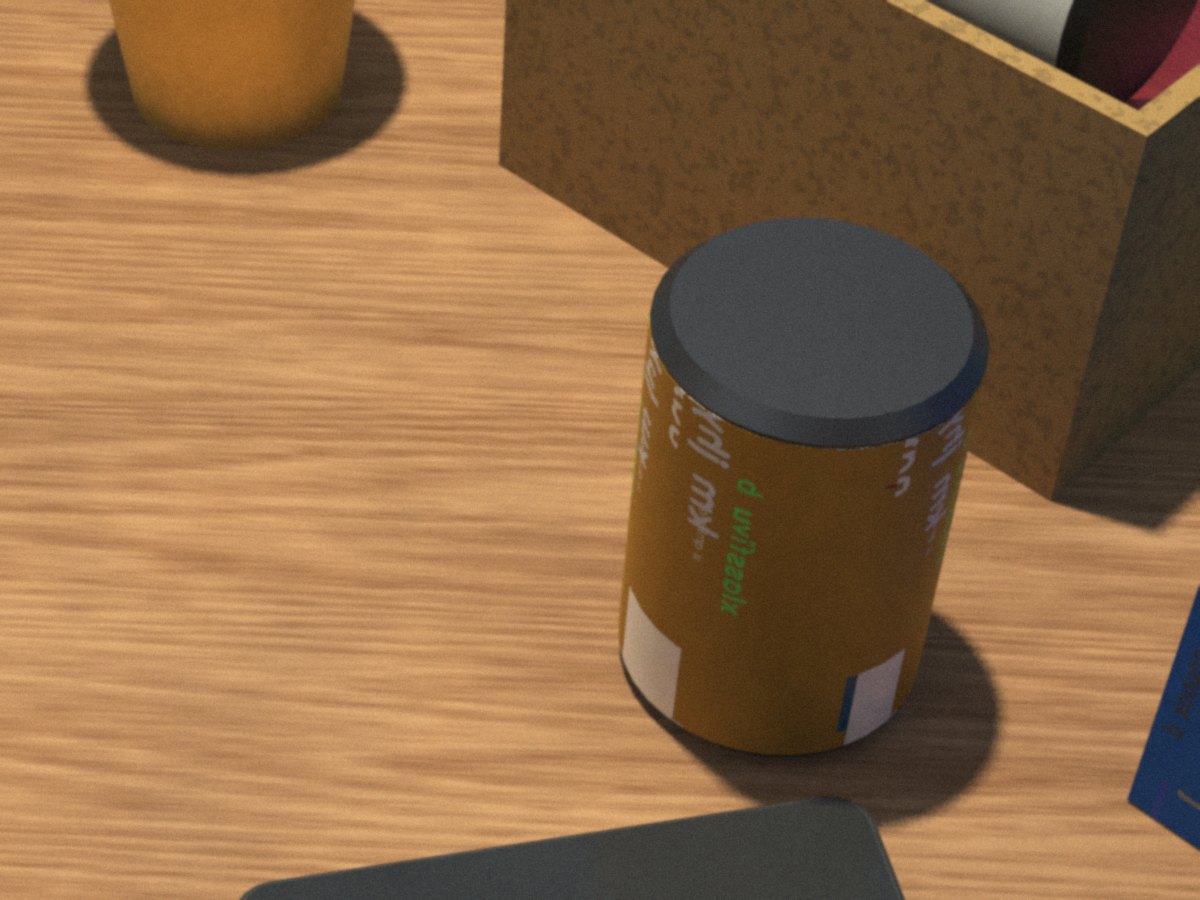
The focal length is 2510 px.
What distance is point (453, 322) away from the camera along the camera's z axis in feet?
2.294

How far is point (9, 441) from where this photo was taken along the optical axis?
655mm

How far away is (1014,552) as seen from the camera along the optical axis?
0.648m

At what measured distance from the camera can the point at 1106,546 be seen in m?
0.652

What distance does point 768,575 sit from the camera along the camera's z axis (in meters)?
0.547

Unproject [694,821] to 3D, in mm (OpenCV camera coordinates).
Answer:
(21, 84, 569)

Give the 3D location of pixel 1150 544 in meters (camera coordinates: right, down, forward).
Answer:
(0.143, 0.025, 0.654)

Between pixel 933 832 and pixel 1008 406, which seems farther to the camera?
pixel 1008 406

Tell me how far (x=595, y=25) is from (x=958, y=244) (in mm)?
124

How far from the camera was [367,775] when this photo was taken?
58.3 centimetres

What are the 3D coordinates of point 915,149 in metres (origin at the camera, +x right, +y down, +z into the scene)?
(0.079, -0.076, 0.632)

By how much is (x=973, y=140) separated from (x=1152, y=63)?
108 mm

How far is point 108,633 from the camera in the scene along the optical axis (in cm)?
60.9

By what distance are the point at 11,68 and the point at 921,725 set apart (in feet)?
1.175

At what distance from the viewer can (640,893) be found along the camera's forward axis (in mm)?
554

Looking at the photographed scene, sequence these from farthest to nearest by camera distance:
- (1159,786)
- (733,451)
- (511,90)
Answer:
(511,90) > (1159,786) > (733,451)

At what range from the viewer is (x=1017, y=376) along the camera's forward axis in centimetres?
64.8

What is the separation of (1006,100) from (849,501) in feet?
0.418

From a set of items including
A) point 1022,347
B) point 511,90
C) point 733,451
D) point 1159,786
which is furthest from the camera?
point 511,90

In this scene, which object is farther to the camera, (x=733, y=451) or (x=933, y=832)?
(x=933, y=832)

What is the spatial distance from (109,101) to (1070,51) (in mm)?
292

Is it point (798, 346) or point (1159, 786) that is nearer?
point (798, 346)

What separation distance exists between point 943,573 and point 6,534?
0.238m
